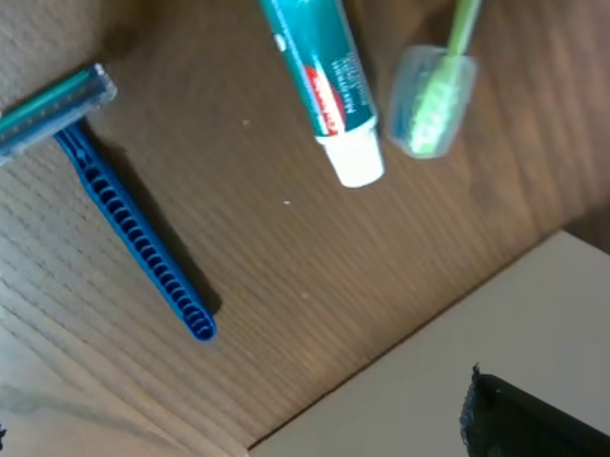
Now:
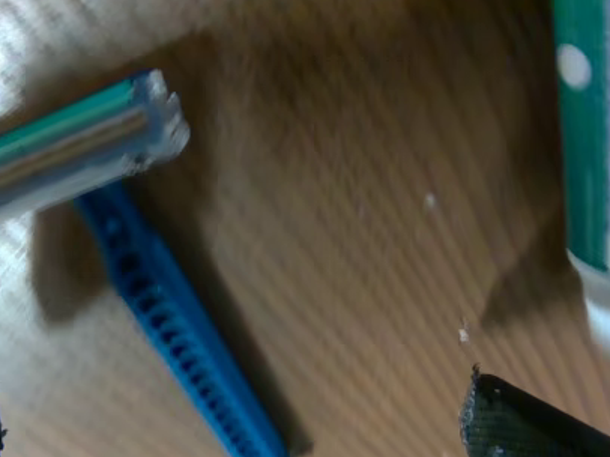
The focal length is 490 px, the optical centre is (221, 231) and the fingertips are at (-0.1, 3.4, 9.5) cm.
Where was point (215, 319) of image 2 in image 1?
[144, 213]
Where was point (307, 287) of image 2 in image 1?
[192, 184]
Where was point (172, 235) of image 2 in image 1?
[110, 158]
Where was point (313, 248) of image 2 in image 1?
[191, 160]
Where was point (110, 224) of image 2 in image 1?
[78, 151]
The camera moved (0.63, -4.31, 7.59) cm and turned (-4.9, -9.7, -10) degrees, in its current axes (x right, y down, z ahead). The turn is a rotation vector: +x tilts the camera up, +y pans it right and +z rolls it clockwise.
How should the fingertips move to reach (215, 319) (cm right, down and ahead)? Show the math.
Match in image 1: (144, 213)
Lens distortion: small
Without the rotation = (144, 213) rotated by (4.9, 9.7, 10) degrees = (235, 165)
Shift in y = 165 - 319 = -154 px
Pixels from centre = 165 - 231 = -66 px
Depth = (focal length * move down - pixels from centre * move ahead) / shift = (490 * (-4.31) - (-66) * 7.59) / (-154) = (-2111.9 - (-500.94)) / (-154) = -1610.96 / (-154) = 10.5 cm
Right of the camera = (x - centre x) * depth / focal length = (215 - 221) * 10.5 / 490 = -0.1 cm
Down from the camera = (y - centre y) * depth / focal length = (319 - 231) * 10.5 / 490 = 1.9 cm
From the fingertips = (right, down, depth) - fingertips = (-0.1, 1.9, 10.5) - (-0.1, 3.4, 9.5) = (0.0, -1.5, 1.0) cm
Is that point where the fingertips would close? no
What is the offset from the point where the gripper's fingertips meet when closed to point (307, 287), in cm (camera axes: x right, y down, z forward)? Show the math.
Match in image 1: (192, 184)
Lens distortion: small
Without the rotation = (192, 184) rotated by (4.9, 9.7, 10) degrees = (287, 144)
Shift in y = 144 - 287 = -143 px
Pixels from centre = 144 - 231 = -87 px
Depth = (focal length * move down - pixels from centre * move ahead) / shift = (490 * (-4.31) - (-87) * 7.59) / (-143) = (-2111.9 - (-660.33)) / (-143) = -1451.57 / (-143) = 10.2 cm
Right of the camera = (x - centre x) * depth / focal length = (307 - 221) * 10.2 / 490 = 1.8 cm
Down from the camera = (y - centre y) * depth / focal length = (287 - 231) * 10.2 / 490 = 1.2 cm
From the fingertips = (right, down, depth) - fingertips = (1.8, 1.2, 10.2) - (-0.1, 3.4, 9.5) = (1.9, -2.2, 0.7) cm
Is that point where the fingertips would close? maybe
